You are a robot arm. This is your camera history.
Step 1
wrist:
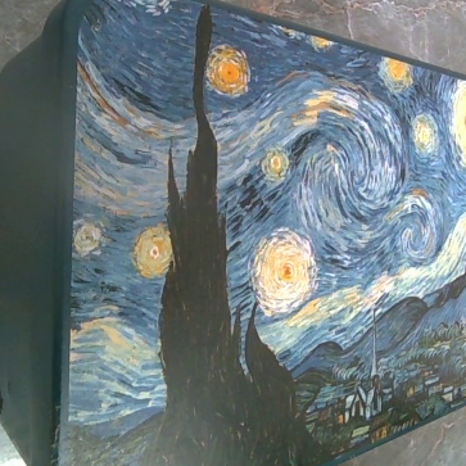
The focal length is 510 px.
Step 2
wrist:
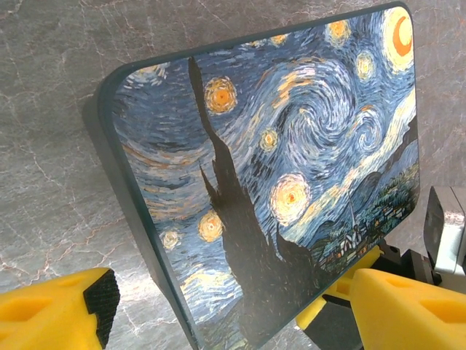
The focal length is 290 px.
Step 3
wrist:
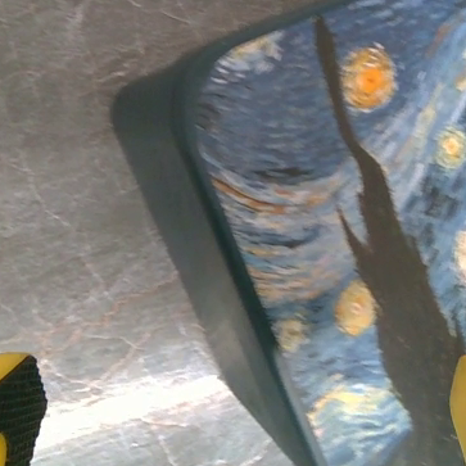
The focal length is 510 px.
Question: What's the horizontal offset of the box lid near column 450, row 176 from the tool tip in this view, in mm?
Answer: 45 millimetres to the right

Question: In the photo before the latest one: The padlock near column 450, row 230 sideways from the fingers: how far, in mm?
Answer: 114 millimetres to the right

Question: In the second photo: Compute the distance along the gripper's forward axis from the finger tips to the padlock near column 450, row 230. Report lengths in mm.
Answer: 55 millimetres

